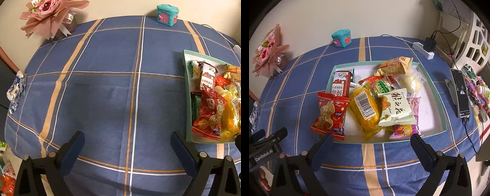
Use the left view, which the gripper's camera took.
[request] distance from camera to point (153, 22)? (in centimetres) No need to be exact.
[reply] About 36 cm from the camera.
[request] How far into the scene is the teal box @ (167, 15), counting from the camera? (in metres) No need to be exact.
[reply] The camera is 0.30 m from the teal box @ (167, 15).
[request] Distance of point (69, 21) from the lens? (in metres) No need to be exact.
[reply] Roughly 0.33 m.
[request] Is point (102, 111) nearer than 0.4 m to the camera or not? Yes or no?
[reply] Yes.
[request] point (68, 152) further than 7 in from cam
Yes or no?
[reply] No.
